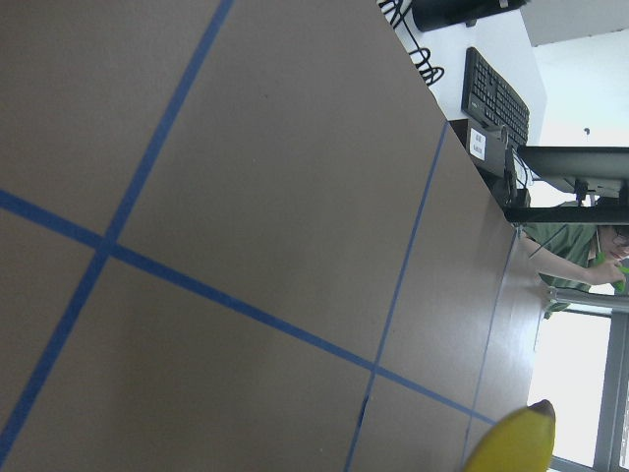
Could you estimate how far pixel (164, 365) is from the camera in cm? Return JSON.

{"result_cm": 35.2}

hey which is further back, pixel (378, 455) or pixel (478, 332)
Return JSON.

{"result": "pixel (478, 332)"}

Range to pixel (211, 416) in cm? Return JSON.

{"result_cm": 39.0}

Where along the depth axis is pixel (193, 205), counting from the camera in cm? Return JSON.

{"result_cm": 36.4}

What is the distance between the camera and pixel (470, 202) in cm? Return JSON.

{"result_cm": 80.1}

